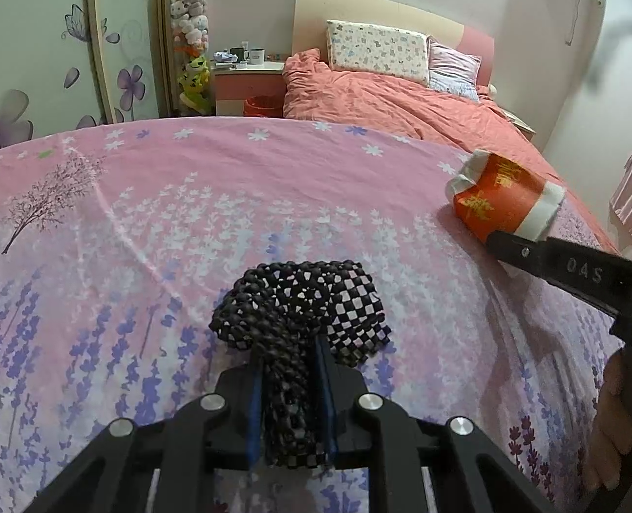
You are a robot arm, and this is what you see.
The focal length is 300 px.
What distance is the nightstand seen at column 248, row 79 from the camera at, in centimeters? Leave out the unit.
148.7

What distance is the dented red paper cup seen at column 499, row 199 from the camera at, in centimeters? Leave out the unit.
18.4

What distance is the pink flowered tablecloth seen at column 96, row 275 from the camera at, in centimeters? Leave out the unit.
13.5

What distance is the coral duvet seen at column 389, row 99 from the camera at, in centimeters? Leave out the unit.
125.2

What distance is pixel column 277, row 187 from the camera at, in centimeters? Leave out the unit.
20.6

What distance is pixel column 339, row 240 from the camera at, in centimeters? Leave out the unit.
17.7

